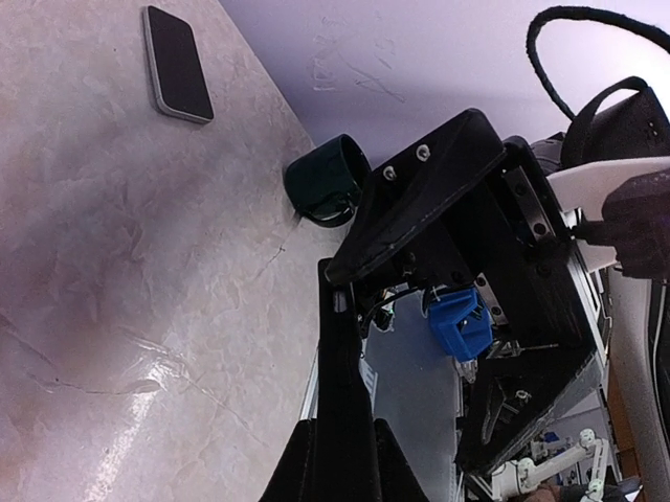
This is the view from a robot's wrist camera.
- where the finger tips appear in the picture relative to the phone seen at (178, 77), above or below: below
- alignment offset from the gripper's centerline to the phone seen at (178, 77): left by 15 centimeters, up by 10 centimeters
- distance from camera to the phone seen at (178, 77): 31 centimeters
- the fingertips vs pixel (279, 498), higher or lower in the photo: higher
